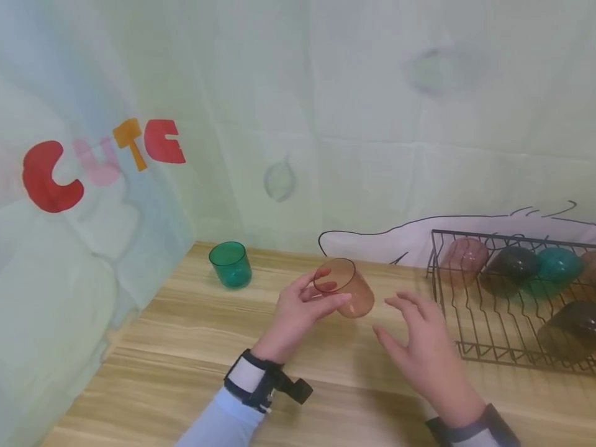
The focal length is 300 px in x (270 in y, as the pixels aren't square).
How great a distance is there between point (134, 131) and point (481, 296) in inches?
28.57

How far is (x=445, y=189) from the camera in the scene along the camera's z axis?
1.749ft

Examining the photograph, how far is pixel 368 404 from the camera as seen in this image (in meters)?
0.486

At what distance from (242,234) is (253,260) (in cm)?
8.7

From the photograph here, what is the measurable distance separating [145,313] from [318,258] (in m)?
0.383

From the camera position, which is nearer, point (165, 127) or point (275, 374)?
point (275, 374)

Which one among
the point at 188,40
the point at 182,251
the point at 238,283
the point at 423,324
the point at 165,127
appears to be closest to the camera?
the point at 423,324

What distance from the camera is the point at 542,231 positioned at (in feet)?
1.830

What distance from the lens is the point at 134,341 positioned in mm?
589

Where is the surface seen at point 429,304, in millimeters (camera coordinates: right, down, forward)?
(183, 125, 406)

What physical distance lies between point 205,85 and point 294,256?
43.9cm

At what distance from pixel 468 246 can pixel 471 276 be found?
0.230 ft

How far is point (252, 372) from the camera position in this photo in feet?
1.271

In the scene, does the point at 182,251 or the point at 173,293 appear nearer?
the point at 173,293

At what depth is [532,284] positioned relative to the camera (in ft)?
1.853

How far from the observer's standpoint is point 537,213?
1.741 ft

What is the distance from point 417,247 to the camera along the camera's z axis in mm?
649

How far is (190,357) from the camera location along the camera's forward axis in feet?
1.852

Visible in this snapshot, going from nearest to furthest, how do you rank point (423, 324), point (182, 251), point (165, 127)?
point (423, 324), point (165, 127), point (182, 251)

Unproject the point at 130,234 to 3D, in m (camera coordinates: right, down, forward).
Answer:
(-0.299, 0.022, 0.576)

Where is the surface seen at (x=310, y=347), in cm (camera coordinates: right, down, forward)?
(2.2, 25.0, 55.1)

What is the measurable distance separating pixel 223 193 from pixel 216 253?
142 mm

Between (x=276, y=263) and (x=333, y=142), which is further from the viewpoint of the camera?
(x=276, y=263)
